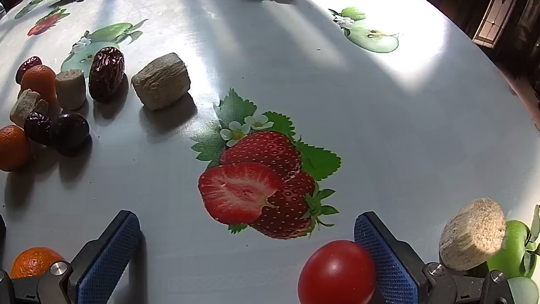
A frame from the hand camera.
<question>If the only one of the beige chunk at pixel (x=163, y=82) and the red tomato at pixel (x=336, y=283) left unmoved is the one nearest the lens, is the red tomato at pixel (x=336, y=283) left unmoved? Answer in JSON.</question>
<answer>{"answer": "yes"}</answer>
<question>If this photo were mirrored left-to-right, would the small red fruit at pixel (x=235, y=192) then appear to the right of the red tomato at pixel (x=336, y=283)? Answer in JSON.</question>
<answer>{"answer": "yes"}</answer>
<question>If the image is turned a quarter turn counterclockwise, does the wrinkled date at pixel (x=107, y=70) end up higher or lower than the red tomato at pixel (x=336, y=283)? Answer in JSON.</question>
<answer>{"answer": "lower"}</answer>
<question>With 12 o'clock as straight ahead, which is closer to the direction of the wrinkled date at pixel (x=107, y=70) for a viewer in front of the camera looking back at it: 9 o'clock or 3 o'clock? Answer in JSON.</question>
<answer>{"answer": "3 o'clock"}</answer>
